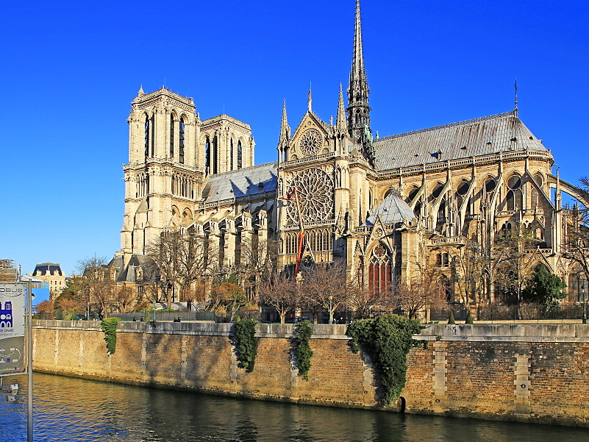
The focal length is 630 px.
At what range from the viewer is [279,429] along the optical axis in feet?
103

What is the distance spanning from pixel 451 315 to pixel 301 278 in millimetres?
25594

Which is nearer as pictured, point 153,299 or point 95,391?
point 95,391

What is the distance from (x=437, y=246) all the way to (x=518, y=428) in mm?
25915

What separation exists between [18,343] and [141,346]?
29.6 m

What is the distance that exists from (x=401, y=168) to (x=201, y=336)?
3762 centimetres

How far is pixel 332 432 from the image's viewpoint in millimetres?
30411

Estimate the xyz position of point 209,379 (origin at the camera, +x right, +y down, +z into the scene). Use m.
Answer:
(-5.50, 10.36, 41.65)

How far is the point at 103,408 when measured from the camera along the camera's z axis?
125 feet

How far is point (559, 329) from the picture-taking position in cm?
3033

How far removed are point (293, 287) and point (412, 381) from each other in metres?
20.7

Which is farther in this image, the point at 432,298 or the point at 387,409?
the point at 432,298

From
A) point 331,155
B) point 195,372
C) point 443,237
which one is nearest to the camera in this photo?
point 195,372

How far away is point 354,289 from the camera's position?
49.8m

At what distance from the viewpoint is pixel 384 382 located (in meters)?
34.0

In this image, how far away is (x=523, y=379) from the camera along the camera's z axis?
3072cm

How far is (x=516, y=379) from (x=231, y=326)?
18.2 m

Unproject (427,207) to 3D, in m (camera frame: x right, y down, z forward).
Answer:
(13.95, -1.39, 65.86)

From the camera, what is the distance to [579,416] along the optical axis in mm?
28931

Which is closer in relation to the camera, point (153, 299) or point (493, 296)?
point (493, 296)

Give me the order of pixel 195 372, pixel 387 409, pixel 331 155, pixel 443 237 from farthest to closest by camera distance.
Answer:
1. pixel 331 155
2. pixel 443 237
3. pixel 195 372
4. pixel 387 409

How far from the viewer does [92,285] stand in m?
76.4

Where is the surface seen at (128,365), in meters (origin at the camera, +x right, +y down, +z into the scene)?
(-12.39, 10.76, 47.91)
